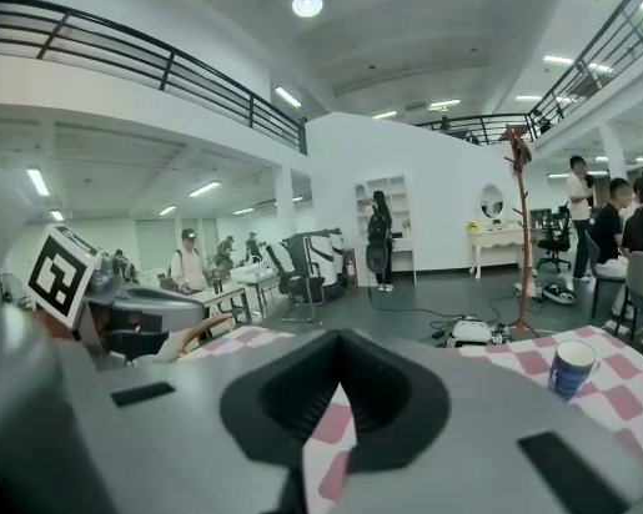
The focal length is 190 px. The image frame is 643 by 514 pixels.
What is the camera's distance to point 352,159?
342.3 centimetres

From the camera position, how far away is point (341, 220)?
3.74 m

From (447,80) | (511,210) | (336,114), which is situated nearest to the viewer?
(511,210)

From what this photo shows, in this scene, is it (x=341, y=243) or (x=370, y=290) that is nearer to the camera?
(x=370, y=290)

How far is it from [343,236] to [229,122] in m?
2.80

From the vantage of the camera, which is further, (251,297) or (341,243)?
(341,243)

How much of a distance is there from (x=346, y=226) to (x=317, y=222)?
26.47 inches

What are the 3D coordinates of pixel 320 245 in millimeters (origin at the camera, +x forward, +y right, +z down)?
(2827, -20, -176)

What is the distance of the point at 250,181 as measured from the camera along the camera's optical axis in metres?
4.21

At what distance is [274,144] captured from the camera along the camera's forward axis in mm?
2943

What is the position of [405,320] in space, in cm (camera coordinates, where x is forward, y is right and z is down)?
(192.9, 90.5, 71.2)

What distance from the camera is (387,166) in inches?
123.85

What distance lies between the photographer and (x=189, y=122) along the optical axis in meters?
1.65

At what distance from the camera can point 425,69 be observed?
366.1 cm

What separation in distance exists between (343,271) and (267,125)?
320.9 cm

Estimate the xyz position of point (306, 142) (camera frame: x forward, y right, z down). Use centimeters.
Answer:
(393.6, -39.2, -264.7)

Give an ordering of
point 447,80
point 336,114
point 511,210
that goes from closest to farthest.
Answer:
point 511,210 < point 336,114 < point 447,80

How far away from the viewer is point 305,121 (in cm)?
402.3

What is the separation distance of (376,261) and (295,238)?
1301 millimetres

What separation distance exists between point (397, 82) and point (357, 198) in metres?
5.23

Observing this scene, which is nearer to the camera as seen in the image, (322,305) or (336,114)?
(322,305)

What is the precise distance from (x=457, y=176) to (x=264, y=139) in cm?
343.9

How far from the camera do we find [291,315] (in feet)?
8.33
